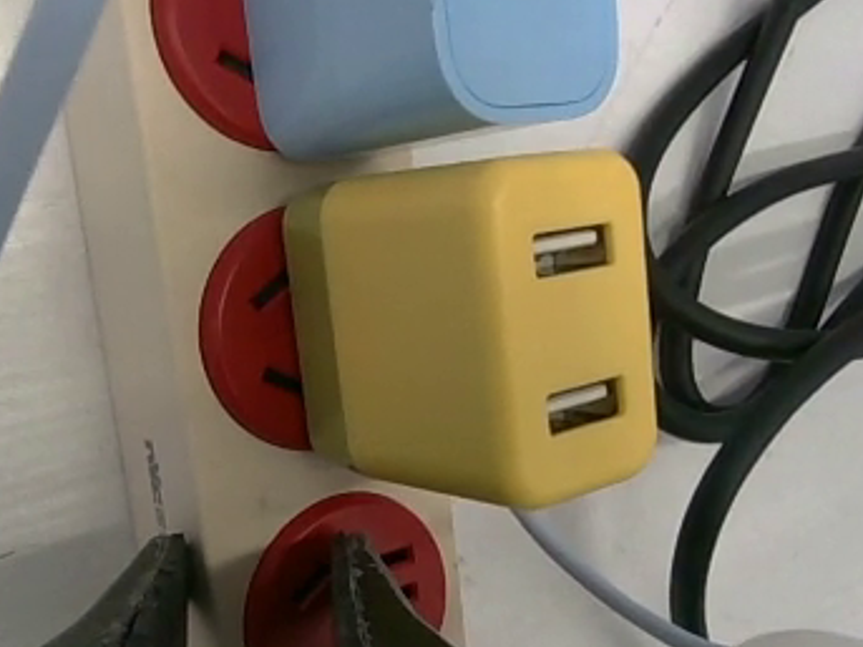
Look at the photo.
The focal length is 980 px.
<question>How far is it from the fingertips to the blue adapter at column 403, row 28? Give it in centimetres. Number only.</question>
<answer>7.8</answer>
